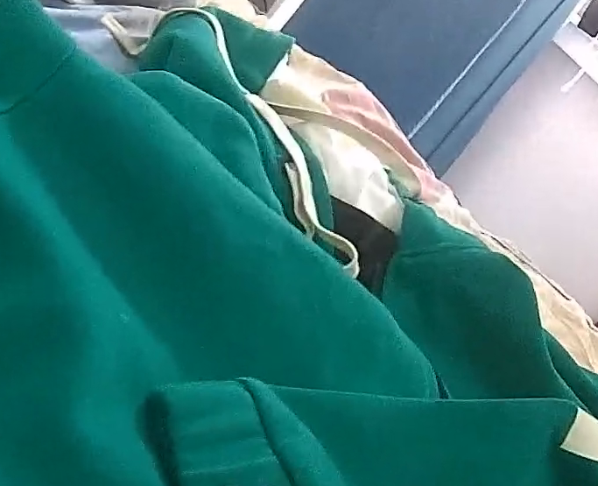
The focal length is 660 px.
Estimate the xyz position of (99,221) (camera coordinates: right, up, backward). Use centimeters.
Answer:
(-6.9, 0.9, -22.1)

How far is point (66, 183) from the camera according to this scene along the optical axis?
0.215 m

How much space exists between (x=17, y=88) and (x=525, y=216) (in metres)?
2.352

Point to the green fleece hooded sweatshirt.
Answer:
(44, 258)

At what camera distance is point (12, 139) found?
20.3 centimetres

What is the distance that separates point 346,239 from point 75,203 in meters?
0.210

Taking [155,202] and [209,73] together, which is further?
[209,73]

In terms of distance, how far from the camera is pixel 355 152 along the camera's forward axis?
45.4 cm

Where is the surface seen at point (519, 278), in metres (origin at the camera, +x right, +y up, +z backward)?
(0.140, -0.019, -0.401)

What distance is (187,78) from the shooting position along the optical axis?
1.323ft

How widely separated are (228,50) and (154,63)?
8.5 centimetres

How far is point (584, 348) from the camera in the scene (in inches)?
26.77

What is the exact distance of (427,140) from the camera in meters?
2.181

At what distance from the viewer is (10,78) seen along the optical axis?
0.677ft

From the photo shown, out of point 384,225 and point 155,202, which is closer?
point 155,202

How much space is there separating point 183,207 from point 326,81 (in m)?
0.556

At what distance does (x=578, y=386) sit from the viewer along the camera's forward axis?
386 millimetres
